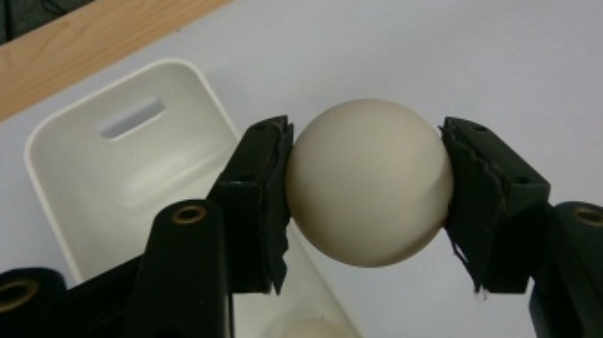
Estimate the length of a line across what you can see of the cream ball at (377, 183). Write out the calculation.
Actual size ≈ 3.9 cm
Edges: (287, 183), (452, 183)
Size in the image = 452 − 287 = 165 px
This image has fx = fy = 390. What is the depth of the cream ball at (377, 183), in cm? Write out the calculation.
Distance from the camera = focal length × actual size ÷ size in the image = 390 × 3.9 ÷ 165 = 9.2 cm
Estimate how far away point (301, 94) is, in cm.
31.8
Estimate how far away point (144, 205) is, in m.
0.279
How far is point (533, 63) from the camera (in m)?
0.329
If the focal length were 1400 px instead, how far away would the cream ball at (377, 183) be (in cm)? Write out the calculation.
Distance from the camera = focal length × actual size ÷ size in the image = 1400 × 3.9 ÷ 165 = 33.1 cm
